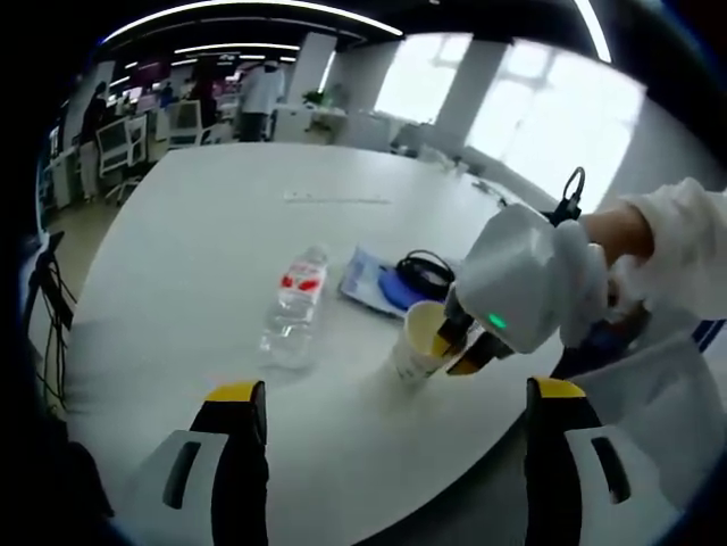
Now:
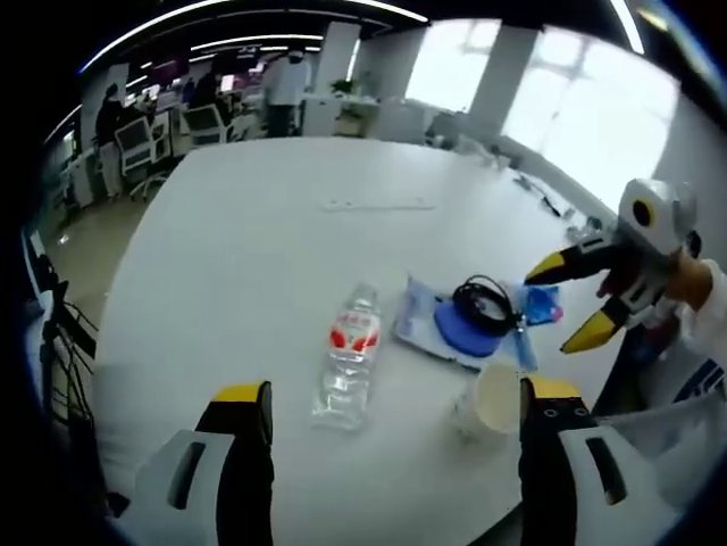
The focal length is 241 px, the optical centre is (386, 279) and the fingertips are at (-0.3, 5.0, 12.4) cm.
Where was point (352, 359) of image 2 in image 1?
[299, 305]
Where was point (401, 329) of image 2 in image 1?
[347, 287]
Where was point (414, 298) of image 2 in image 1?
[360, 264]
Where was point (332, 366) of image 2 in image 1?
[280, 313]
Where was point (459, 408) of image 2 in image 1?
[397, 351]
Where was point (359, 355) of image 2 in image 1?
[305, 297]
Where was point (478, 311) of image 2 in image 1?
[419, 276]
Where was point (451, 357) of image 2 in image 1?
[391, 311]
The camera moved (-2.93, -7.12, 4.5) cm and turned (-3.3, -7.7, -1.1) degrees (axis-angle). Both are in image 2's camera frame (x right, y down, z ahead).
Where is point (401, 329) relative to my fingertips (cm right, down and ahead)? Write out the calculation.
Match in image 1: (347, 287)
Lens distortion: small
Without the rotation = (347, 287) rotated by (3.3, 7.7, 1.1) degrees = (380, 273)
Shift in y = 273 − 329 = -56 px
Pixels from centre = 273 − 279 = -6 px
Depth = (focal length × move down − pixels from centre × move ahead) ÷ shift = (241 × (-7.12) − (-6) × 4.5) ÷ (-56) = (-1715.92 − (-27)) ÷ (-56) = -1688.92 ÷ (-56) = 30.2 cm
Right of the camera = (x − centre x) × depth ÷ focal length = (401 − 386) × 30.2 ÷ 241 = 1.9 cm
Down from the camera = (y − centre y) × depth ÷ focal length = (329 − 279) × 30.2 ÷ 241 = 6.3 cm
From the fingertips = (right, down, depth) − fingertips = (1.9, 6.3, 30.2) − (-0.3, 5.0, 12.4) = (2.2, 1.3, 17.8) cm
Between the fingers? no
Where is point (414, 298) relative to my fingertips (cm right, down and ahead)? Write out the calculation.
Match in image 1: (360, 264)
Lens distortion: small
Without the rotation = (360, 264) rotated by (3.3, 7.7, 1.1) degrees = (393, 250)
Shift in y = 250 − 298 = -48 px
Pixels from centre = 250 − 279 = -29 px
Depth = (focal length × move down − pixels from centre × move ahead) ÷ shift = (241 × (-7.12) − (-29) × 4.5) ÷ (-48) = (-1715.92 − (-130.5)) ÷ (-48) = -1585.42 ÷ (-48) = 33.0 cm
Right of the camera = (x − centre x) × depth ÷ focal length = (414 − 386) × 33.0 ÷ 241 = 3.8 cm
Down from the camera = (y − centre y) × depth ÷ focal length = (298 − 279) × 33.0 ÷ 241 = 2.6 cm
From the fingertips = (right, down, depth) − fingertips = (3.8, 2.6, 33.0) − (-0.3, 5.0, 12.4) = (4.1, -2.4, 20.6) cm
Between the fingers? no
